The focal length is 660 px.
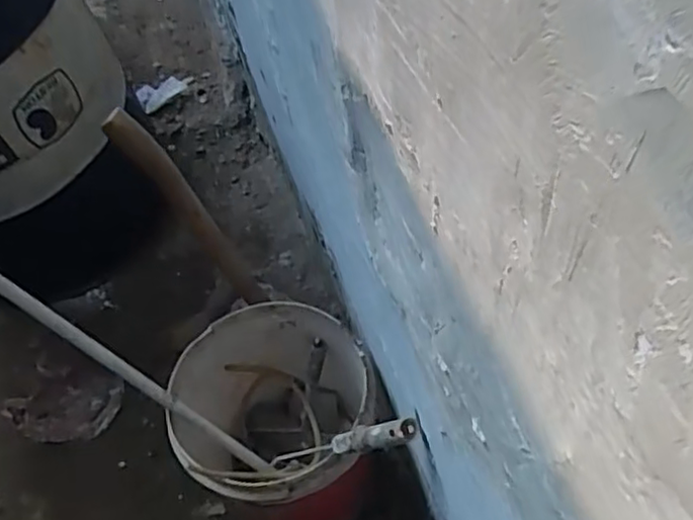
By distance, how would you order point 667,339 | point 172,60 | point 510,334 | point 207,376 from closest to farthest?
point 667,339, point 510,334, point 207,376, point 172,60

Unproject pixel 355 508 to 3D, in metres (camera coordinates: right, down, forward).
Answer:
(0.019, 0.482, 1.288)

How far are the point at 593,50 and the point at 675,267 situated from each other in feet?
0.202

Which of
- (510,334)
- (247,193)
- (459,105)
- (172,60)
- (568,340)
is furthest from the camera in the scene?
(172,60)

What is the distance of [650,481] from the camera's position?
0.227 meters

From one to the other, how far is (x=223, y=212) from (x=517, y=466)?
4.548ft

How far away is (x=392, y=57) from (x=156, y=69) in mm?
1875

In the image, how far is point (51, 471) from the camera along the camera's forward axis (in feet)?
4.689

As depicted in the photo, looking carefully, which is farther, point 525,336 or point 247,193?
point 247,193

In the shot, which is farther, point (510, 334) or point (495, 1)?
point (510, 334)

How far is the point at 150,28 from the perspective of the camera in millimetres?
2209

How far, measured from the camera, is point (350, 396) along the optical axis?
4.386 ft

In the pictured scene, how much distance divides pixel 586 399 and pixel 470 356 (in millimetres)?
175

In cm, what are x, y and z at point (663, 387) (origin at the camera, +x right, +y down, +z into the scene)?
(9.6, 3.9, 19.5)

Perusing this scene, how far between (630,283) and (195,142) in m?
1.845

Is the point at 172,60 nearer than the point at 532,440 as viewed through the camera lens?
No

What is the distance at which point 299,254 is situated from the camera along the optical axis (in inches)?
64.27

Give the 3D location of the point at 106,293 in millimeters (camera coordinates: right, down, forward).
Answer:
(-571, 81, 1636)

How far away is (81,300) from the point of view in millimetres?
1620

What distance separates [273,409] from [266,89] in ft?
2.168

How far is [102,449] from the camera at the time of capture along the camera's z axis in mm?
1440

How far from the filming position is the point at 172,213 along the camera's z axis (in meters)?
1.512

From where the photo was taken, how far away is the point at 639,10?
148mm
